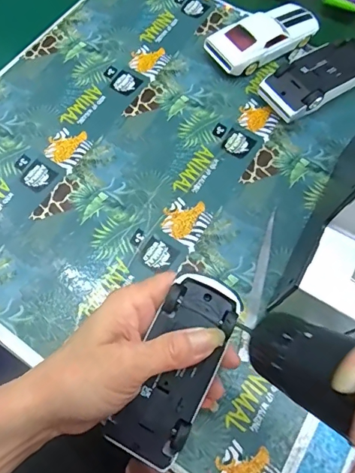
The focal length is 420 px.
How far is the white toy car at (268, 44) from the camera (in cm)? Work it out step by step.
Edge pixels: (215, 63), (310, 11)
Actual size ≈ 12.0 cm
Size in pixels = √((310 − 215)² + (63 − 11)²) = 108 px
Depth = focal length × actual size / size in pixels = 420 × 12.0 / 108 = 46.7 cm
